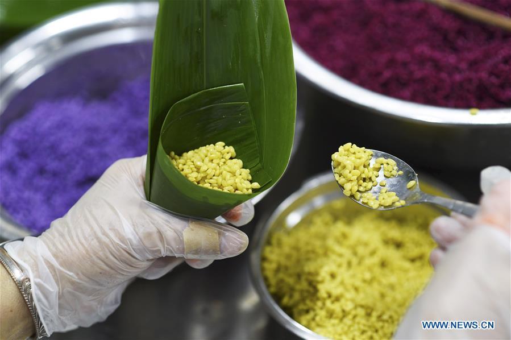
So how far is the yellow glutinous rice near (215, 169) from the metal spoon near (413, 191) (centimeters)?
12.3 cm
So how far is the clear plastic glove near (116, 248) from the surface at (210, 167) (centimeters)?
8.0 cm
So how far is the surface at (510, 47) from the surface at (271, 11) (centimeters)?
20.9 cm
does the surface at (210, 167) sit further than 20 cm away from the lens
Yes or no?
Yes
